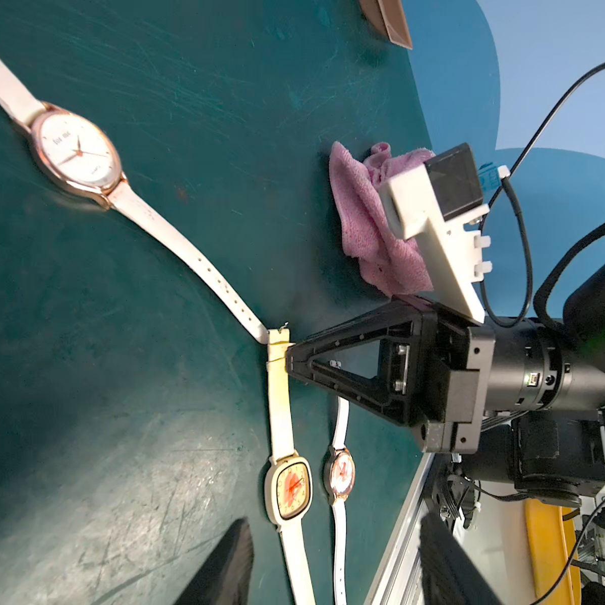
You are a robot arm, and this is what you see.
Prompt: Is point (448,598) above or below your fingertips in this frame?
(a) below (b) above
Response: a

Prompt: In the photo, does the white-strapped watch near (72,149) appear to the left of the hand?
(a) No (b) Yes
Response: b

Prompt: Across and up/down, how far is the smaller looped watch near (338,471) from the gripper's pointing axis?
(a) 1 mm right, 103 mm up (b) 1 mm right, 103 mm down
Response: b

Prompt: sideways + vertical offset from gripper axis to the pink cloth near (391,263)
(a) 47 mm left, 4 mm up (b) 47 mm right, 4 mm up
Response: b

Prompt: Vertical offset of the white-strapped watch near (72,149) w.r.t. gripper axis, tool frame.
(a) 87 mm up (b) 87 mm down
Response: a

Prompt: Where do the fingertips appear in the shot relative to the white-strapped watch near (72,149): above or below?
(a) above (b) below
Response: b

